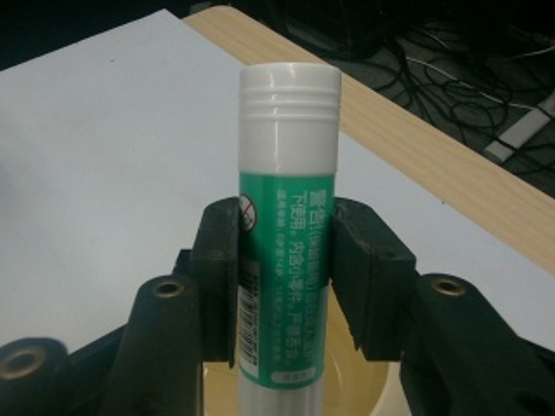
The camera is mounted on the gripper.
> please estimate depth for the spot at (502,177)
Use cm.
Depth: 36.0 cm.
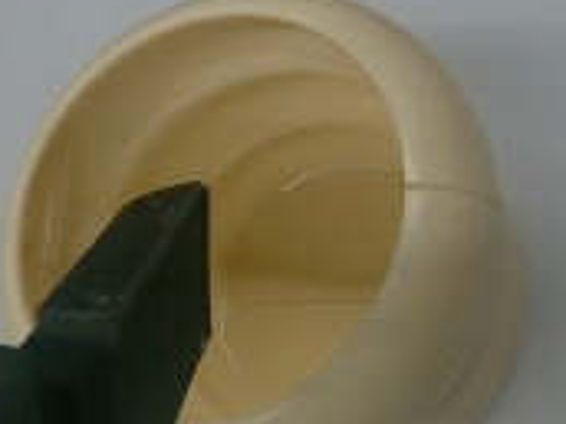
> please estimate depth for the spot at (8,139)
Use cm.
Depth: 29.0 cm.
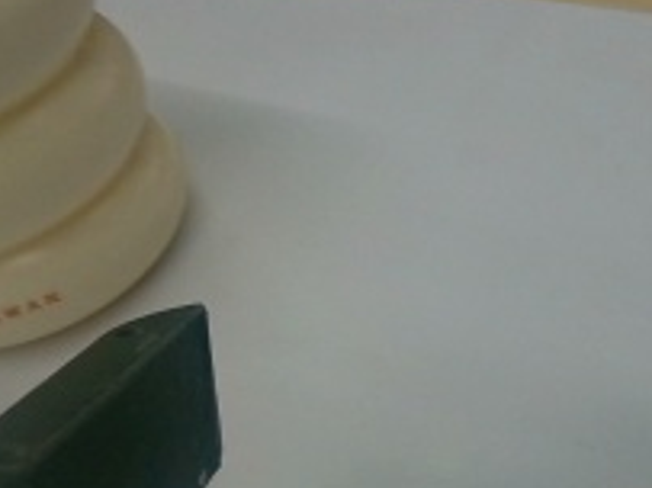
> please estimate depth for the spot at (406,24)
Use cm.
Depth: 31.5 cm.
